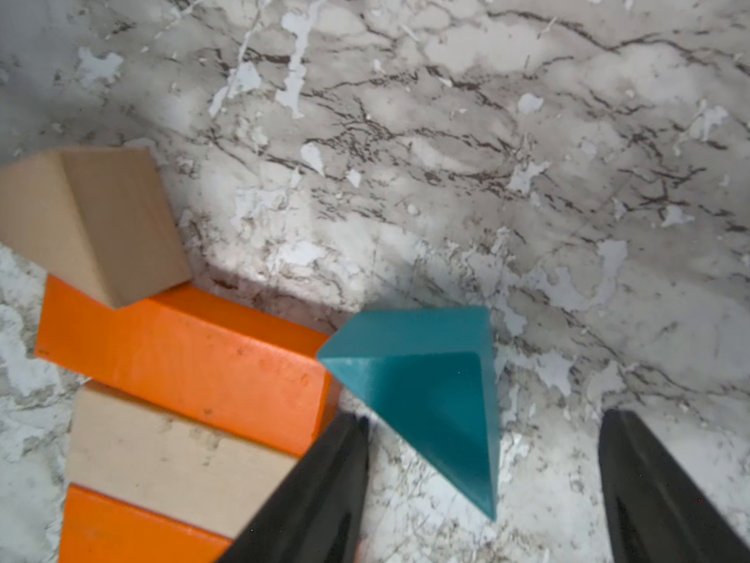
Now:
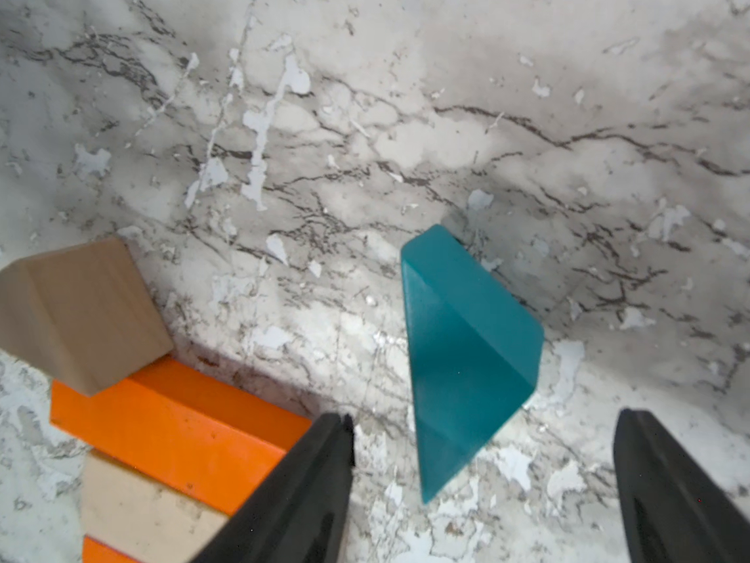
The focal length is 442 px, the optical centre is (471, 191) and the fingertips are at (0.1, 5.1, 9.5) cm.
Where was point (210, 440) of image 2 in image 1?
[235, 359]
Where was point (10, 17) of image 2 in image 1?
out of view
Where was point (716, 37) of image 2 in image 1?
out of view
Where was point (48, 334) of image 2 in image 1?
[75, 235]
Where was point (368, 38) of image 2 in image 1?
out of view
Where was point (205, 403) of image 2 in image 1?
[229, 321]
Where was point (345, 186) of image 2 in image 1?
[391, 91]
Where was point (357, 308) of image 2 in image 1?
[397, 218]
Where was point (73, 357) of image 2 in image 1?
[99, 266]
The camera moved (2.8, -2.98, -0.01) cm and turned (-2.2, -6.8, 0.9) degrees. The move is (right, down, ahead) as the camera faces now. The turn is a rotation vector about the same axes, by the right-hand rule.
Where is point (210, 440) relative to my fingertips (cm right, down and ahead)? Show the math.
In image 1: (235, 359)
Lens distortion: small
Without the rotation = (235, 359) rotated by (2.2, 6.8, -0.9) degrees = (304, 335)
Parallax in y = 335 - 440 = -105 px
Pixels from centre = 335 - 191 = 144 px
Depth = (focal length * move down - pixels from centre * move ahead) / parallax = (442 * (-2.98) - 144 * (-0.01)) / (-105) = (-1317.16 - (-1.44)) / (-105) = -1315.72 / (-105) = 12.5 cm
Right of the camera: about -7.4 cm
Down from the camera: about 6.5 cm
Offset = (right, down, depth) - fingertips = (-7.4, 6.5, 12.5) - (0.1, 5.1, 9.5) = (-7.5, 1.4, 3.0) cm
Would closing now pinch that exact spot? no
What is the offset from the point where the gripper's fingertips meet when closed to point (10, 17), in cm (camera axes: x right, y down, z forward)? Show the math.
In image 1: out of view, so can't triangulate
Depth by eye: about 14.5 cm
Right of the camera: about -15.2 cm
Down from the camera: about -5.3 cm
Offset = (right, down, depth) - fingertips = (-15.2, -5.3, 14.5) - (0.1, 5.1, 9.5) = (-15.3, -10.4, 5.0) cm
Would closing now pinch that exact spot? no
